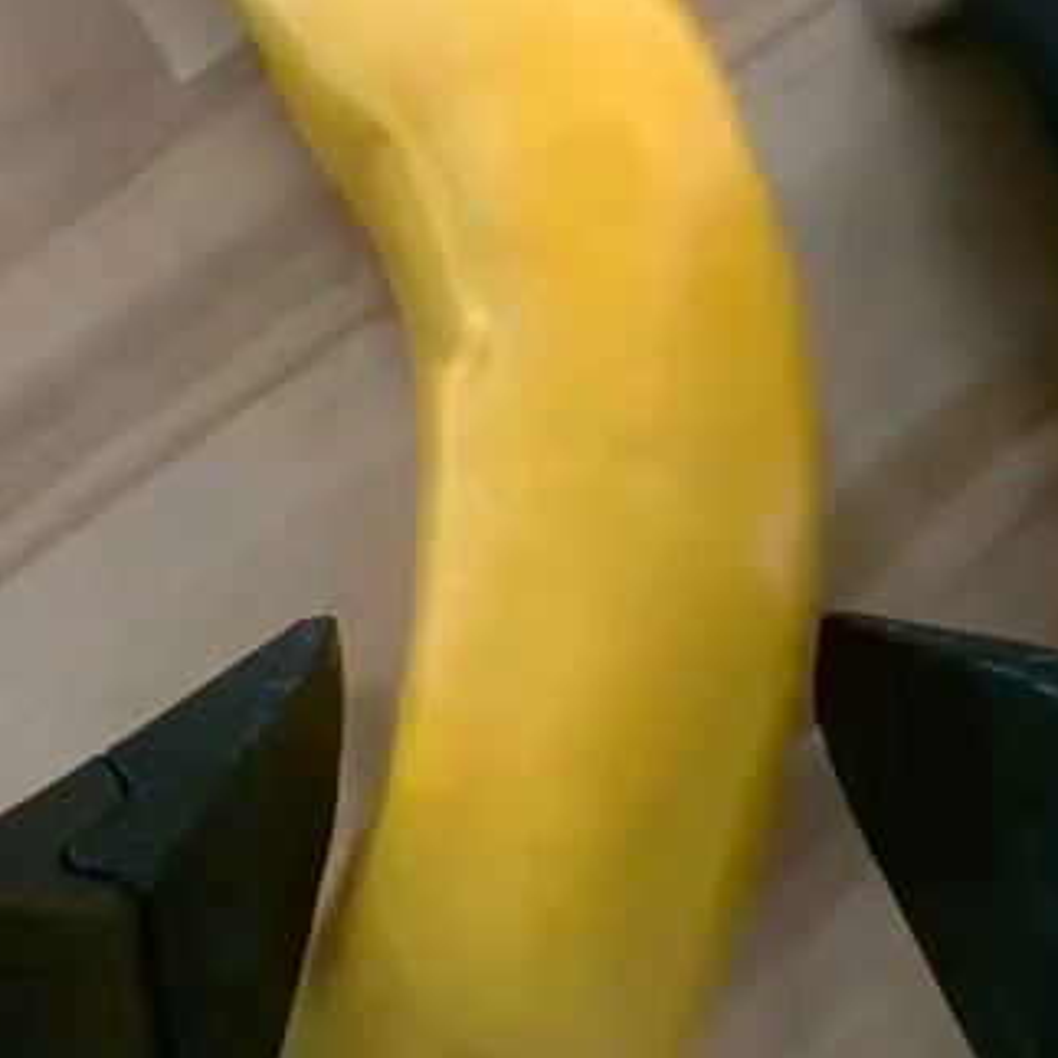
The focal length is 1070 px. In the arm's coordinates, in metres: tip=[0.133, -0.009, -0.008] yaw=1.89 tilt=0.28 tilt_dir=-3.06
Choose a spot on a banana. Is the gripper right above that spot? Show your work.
Banana: at (584, 476)
Spot straight below the gripper: (592, 658)
Offset right in the picture ≈ -0.003 m
Offset up in the picture ≈ 0.020 m
Picture right, in the arm's axes = (cos(yaw), sin(yaw)) = (cos(1.89), sin(1.89)) = (-0.314, 0.949)
Picture up, in the arm's axes = (-sin(yaw), cos(yaw)) = (-0.949, -0.314)
Move = offset right × picture right + offset up × picture up = -0.003 × (-0.314, 0.949) + 0.020 × (-0.949, -0.314) = (-0.018, -0.009) m
New position = tip + move = (0.133, -0.009) + (-0.018, -0.009) = (0.115, -0.018) m
Length of the move = √((-0.018)² + (-0.009)²) = 0.02012 m
Lined up (within 0.02 m)? 0.02012 ≥ 0.02, so no
